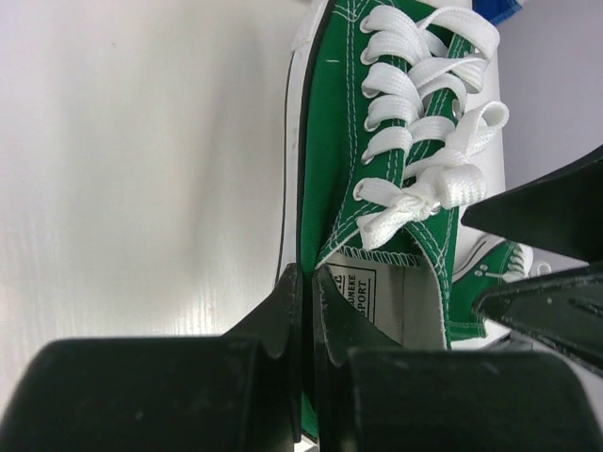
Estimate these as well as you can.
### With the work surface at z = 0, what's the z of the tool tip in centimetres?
~13.4 centimetres

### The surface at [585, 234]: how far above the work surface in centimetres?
~18.8 centimetres

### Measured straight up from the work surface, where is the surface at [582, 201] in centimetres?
~19.0 centimetres

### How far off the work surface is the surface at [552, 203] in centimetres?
~17.7 centimetres

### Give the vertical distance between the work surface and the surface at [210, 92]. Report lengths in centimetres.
~0.0 centimetres

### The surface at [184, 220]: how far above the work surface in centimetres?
~0.0 centimetres

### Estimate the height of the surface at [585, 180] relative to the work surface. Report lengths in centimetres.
~19.3 centimetres

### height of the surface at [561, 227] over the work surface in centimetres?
~17.9 centimetres

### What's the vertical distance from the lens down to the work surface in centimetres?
~24.9 centimetres

